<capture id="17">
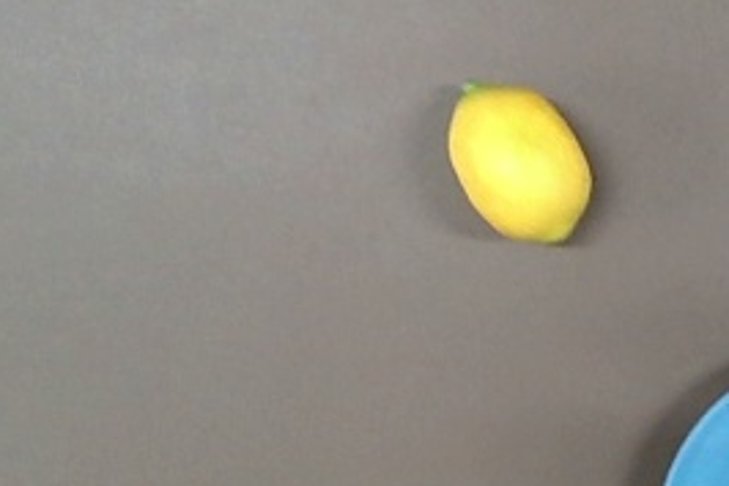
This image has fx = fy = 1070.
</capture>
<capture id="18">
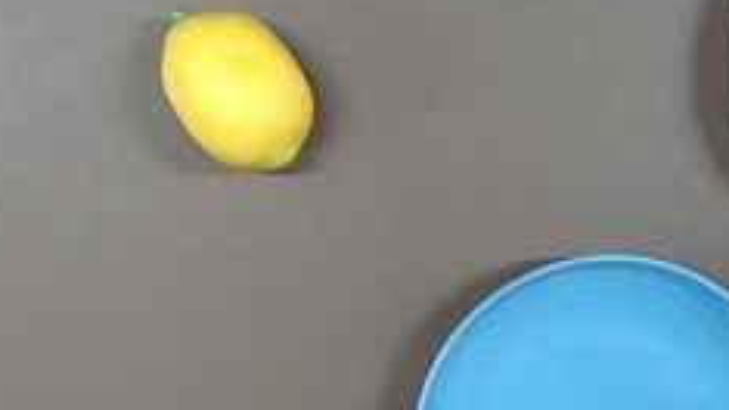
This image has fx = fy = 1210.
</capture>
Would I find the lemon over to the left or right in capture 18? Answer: left
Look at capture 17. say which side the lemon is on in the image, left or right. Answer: right
